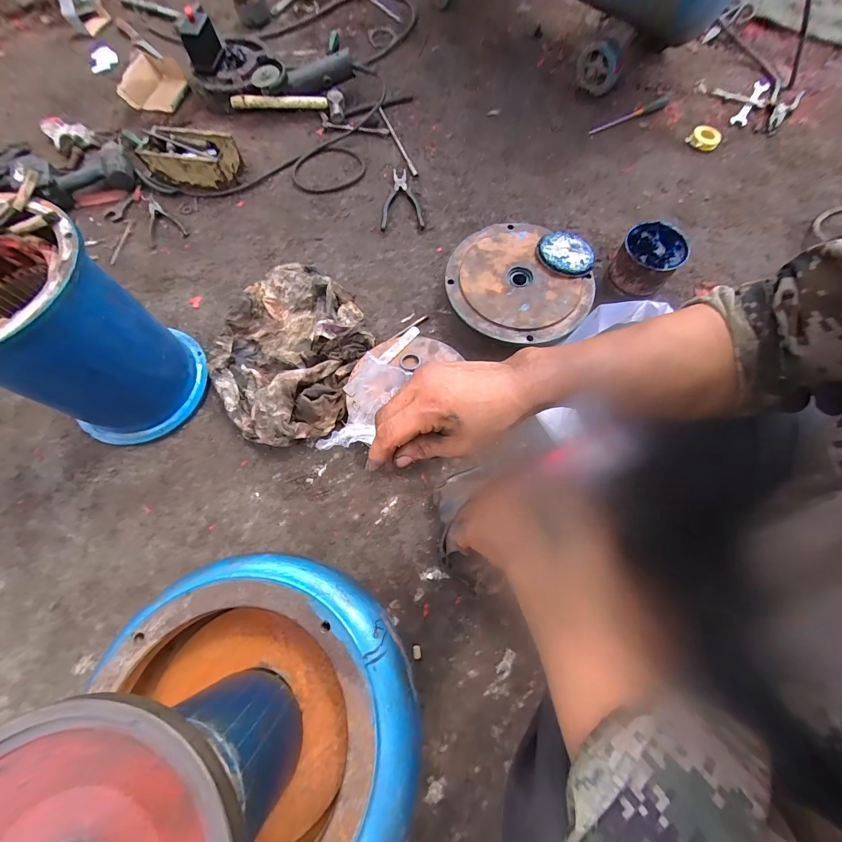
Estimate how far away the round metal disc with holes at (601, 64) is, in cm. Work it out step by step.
Edge pixels: (598, 39), (597, 97)
Actual size across the line of sight ≈ 13.9 cm
Size in pixels = √((598 - 597)² + (97 - 39)²) = 58 px
Focal length ≈ 370 px
Distance from the camera = focal length · actual size / size in pixels = 370 · 13.9 / 58 = 88.7 cm
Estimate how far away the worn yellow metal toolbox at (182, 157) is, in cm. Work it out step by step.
Edge pixels: (134, 151), (243, 163)
Actual size across the line of sight ≈ 27.2 cm
Size in pixels = √((243 - 134)² + (163 - 151)²) = 110 px
Distance from the camera = focal length · actual size / size in pixels = 370 · 27.2 / 110 = 91.5 cm
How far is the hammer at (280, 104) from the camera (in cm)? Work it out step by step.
Edge pixels: (231, 105), (344, 105)
Actual size across the line of sight ≈ 31.1 cm
Size in pixels = 344 - 231 = 113 px
Distance from the camera = focal length · actual size / size in pixels = 370 · 31.1 / 113 = 101.8 cm
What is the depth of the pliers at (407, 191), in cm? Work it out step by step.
Edge pixels: (393, 169), (423, 230)
Actual size across the line of sight ≈ 16.6 cm
Size in pixels = √((423 - 393)² + (230 - 169)²) = 68 px
Distance from the camera = focal length · actual size / size in pixels = 370 · 16.6 / 68 = 90.3 cm
